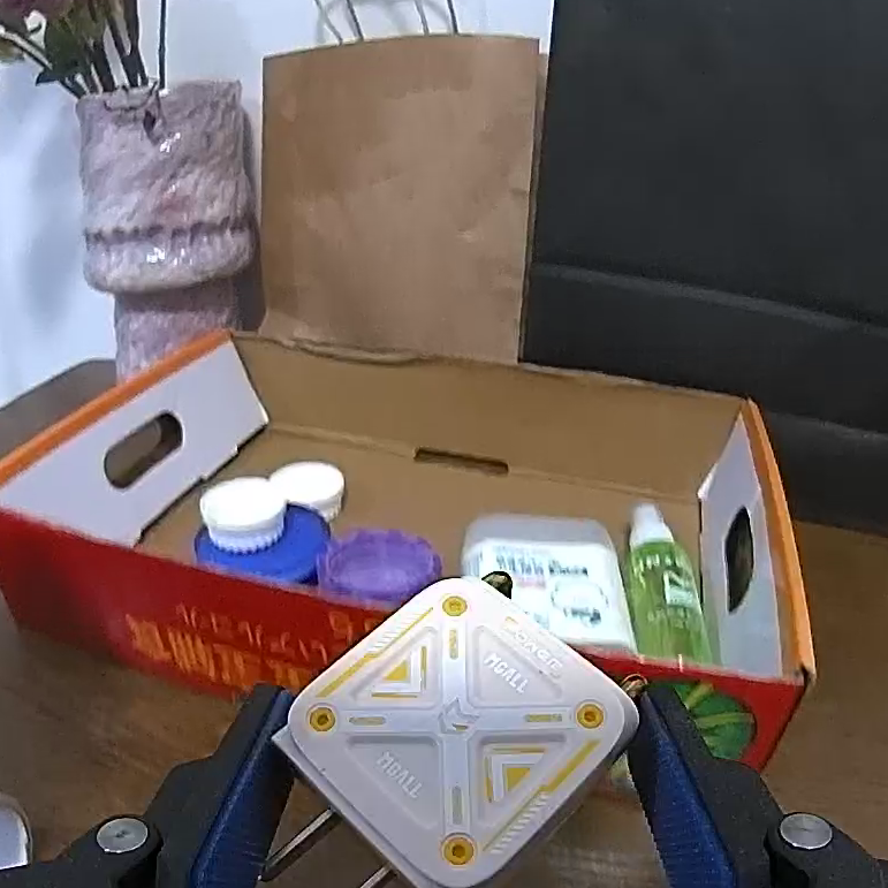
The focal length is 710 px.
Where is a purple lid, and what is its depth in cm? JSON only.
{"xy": [378, 563], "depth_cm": 30.2}
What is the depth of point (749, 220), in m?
0.33
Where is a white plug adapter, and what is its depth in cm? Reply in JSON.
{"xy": [464, 748], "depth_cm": 9.4}
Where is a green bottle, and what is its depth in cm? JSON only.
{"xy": [666, 586], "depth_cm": 28.0}
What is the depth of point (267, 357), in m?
0.43
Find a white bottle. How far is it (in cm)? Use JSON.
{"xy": [545, 581], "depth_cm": 26.0}
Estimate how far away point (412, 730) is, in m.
0.10
